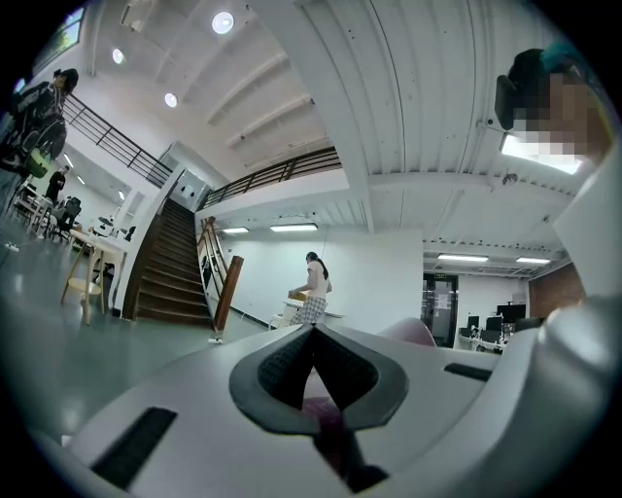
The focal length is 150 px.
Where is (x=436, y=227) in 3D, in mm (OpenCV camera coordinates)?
(2455, -468, 2314)

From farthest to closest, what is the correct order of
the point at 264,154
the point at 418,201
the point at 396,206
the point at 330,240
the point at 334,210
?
the point at 264,154
the point at 330,240
the point at 334,210
the point at 396,206
the point at 418,201

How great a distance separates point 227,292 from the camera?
85.22 inches

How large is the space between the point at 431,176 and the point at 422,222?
1.193m

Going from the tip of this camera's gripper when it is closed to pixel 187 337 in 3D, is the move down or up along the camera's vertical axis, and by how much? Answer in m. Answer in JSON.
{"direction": "down", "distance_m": 1.011}

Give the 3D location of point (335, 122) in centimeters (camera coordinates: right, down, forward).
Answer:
(23.1, -115.6, 105.6)

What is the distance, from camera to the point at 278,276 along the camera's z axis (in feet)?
11.208

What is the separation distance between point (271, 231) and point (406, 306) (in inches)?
145.46

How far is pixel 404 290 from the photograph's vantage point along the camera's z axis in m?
2.211

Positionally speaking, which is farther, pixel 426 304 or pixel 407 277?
pixel 426 304

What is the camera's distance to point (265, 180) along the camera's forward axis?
11.122ft

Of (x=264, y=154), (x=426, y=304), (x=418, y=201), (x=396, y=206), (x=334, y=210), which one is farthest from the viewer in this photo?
(x=264, y=154)

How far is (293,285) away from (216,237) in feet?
6.937

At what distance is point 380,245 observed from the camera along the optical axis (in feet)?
8.772

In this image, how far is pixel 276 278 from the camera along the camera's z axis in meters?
3.419

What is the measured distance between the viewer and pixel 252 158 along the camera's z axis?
19.312 feet

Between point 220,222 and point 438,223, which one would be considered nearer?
point 438,223

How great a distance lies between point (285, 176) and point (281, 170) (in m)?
0.490

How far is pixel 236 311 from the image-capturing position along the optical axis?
141.14 inches

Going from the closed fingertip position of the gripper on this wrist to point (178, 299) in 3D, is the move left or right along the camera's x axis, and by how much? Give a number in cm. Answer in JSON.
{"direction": "left", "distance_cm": 210.3}

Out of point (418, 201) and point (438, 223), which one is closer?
point (418, 201)

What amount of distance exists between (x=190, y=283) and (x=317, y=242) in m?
2.725

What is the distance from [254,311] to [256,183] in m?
3.270

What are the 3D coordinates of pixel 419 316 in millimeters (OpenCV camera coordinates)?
(1777, 1063, 1955)

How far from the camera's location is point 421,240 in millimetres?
2357

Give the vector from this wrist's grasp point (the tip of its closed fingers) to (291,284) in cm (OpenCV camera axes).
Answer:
(-42.4, 68.2, 307.4)

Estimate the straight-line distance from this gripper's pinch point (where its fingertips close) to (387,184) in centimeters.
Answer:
201.1
